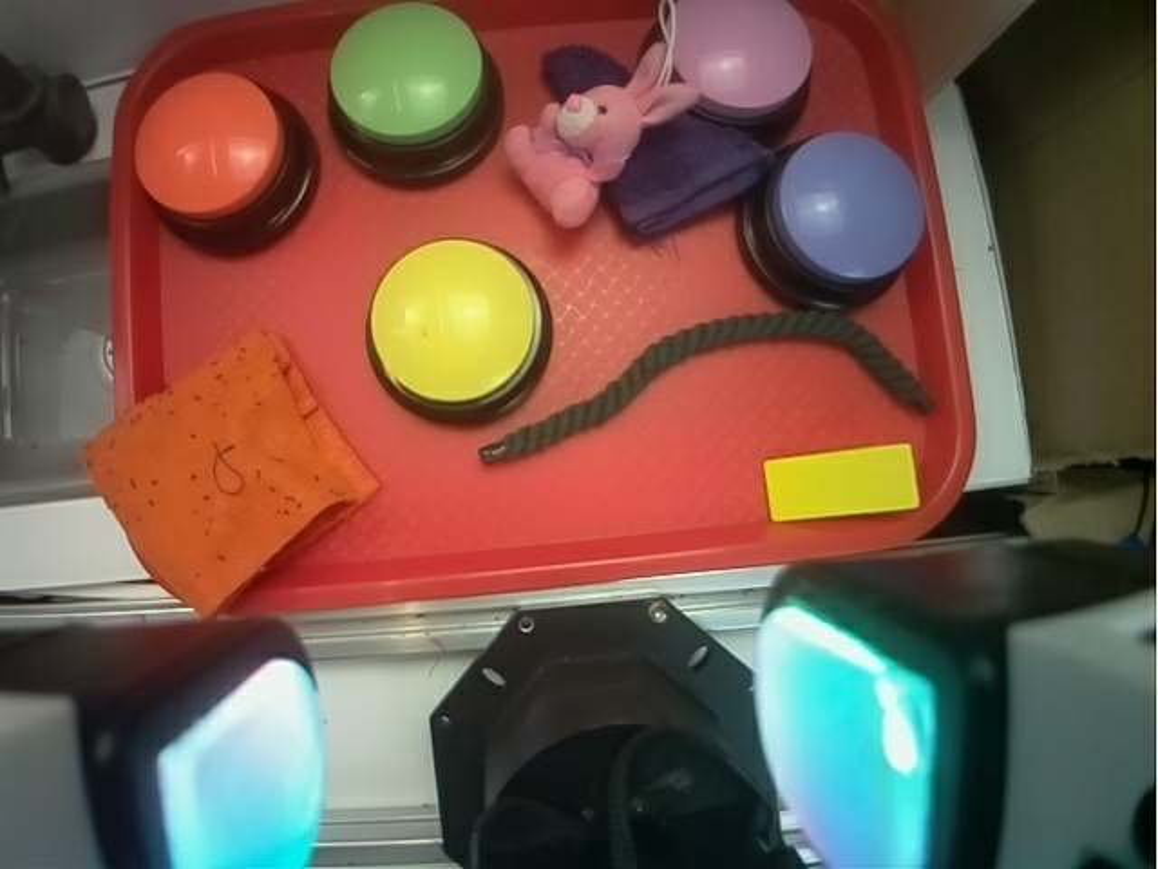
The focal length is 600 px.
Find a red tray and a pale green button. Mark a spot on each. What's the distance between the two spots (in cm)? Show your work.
Red tray: pixel (657, 493), depth: about 28.7 cm
Pale green button: pixel (408, 64), depth: about 26.0 cm
Offset in the image plane: about 22.7 cm
Depth offset = 28.7 - 26.0 = 2.7 cm
Distance = sqrt(offset in the image plane^2 + depth offset^2) = sqrt(22.7^2 + 2.7^2) = 22.9 cm
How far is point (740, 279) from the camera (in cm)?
29.1
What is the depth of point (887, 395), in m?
0.292
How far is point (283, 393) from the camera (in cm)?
27.3
